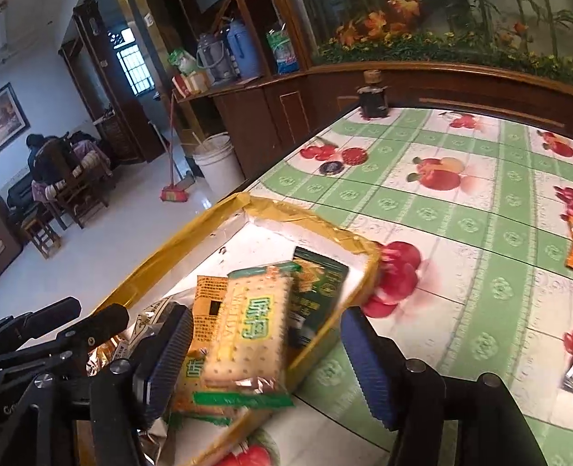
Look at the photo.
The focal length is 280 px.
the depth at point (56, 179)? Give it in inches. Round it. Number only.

86

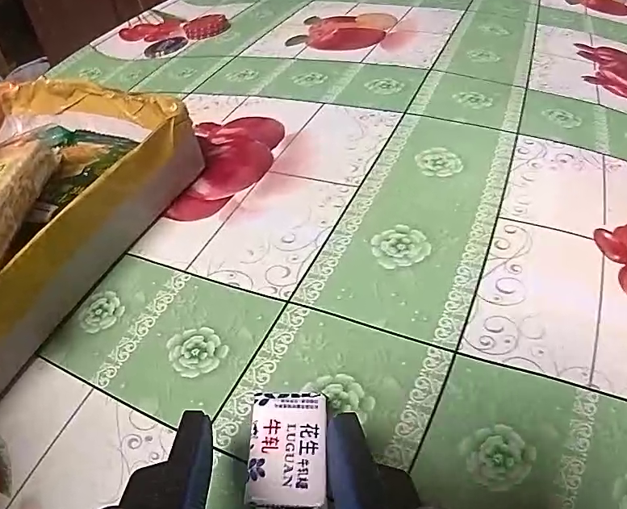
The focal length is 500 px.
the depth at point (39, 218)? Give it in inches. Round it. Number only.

7

